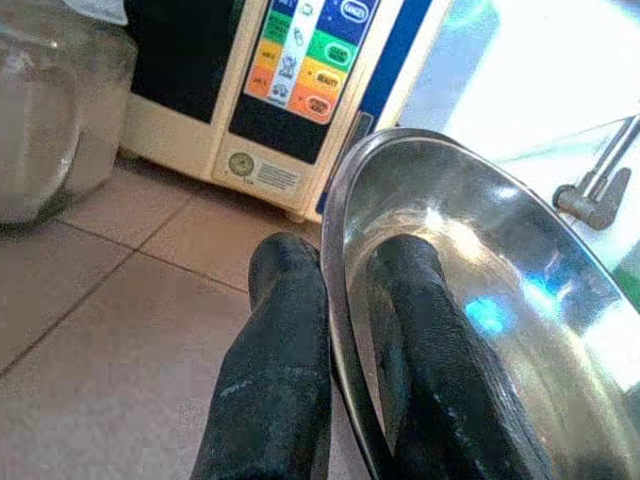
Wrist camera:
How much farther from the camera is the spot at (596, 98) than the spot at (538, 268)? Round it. Depth difference is 27 cm.
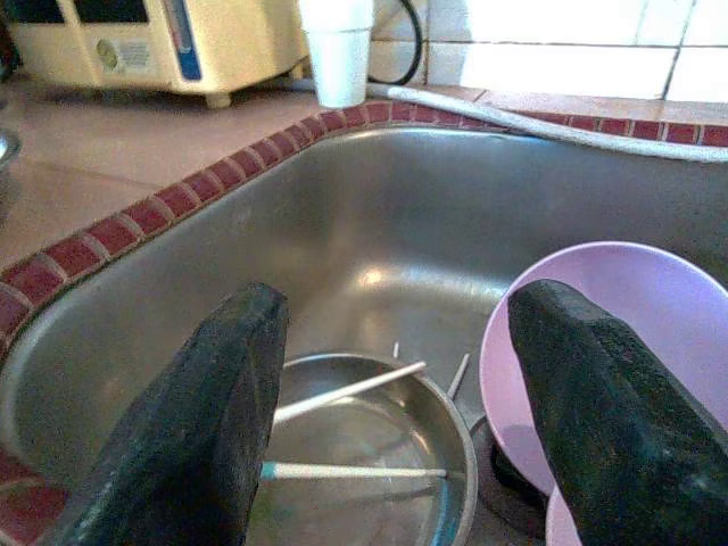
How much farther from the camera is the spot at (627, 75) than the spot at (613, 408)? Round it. Depth difference is 29 cm.
